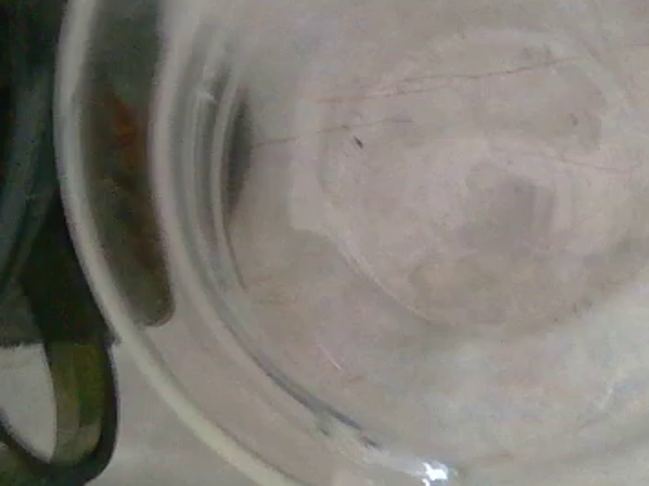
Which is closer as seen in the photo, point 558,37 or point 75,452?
point 75,452

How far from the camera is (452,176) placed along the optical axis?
0.156 metres

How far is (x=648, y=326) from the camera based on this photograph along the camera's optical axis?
147mm

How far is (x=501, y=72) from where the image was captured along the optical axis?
154mm

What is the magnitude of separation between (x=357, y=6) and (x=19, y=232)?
9.8 cm

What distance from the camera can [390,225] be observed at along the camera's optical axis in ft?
0.524

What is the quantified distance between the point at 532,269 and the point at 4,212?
106mm

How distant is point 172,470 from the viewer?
174mm

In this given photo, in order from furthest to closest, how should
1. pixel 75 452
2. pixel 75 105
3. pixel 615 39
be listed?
pixel 75 105
pixel 615 39
pixel 75 452

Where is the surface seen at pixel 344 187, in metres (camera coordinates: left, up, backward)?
(-0.005, 0.012, -0.162)

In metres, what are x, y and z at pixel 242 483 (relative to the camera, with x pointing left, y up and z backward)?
(0.020, -0.057, -0.169)

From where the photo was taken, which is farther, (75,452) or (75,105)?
(75,105)

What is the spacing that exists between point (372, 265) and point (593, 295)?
0.047 m

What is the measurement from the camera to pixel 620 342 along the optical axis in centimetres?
14.8

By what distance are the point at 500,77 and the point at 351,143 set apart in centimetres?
3.5

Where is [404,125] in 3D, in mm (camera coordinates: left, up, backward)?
(-18, 26, -159)

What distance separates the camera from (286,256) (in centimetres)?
16.6

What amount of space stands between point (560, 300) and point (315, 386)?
0.058 metres

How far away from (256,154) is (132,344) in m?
0.056

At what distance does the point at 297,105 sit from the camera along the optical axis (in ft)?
0.540

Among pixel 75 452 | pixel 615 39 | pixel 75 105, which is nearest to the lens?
pixel 75 452

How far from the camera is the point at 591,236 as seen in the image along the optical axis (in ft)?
0.491
